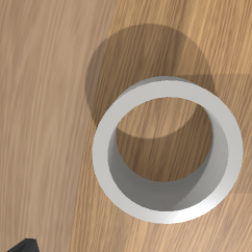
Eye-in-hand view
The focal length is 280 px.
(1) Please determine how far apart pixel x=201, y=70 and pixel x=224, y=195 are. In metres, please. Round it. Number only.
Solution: 0.09
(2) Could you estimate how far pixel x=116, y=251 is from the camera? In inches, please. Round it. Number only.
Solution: 10
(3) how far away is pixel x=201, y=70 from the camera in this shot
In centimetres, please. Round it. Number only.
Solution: 20
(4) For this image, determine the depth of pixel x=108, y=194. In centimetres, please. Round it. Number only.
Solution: 18
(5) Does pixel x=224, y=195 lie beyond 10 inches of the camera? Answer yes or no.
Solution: No
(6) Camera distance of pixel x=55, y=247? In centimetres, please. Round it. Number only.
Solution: 25
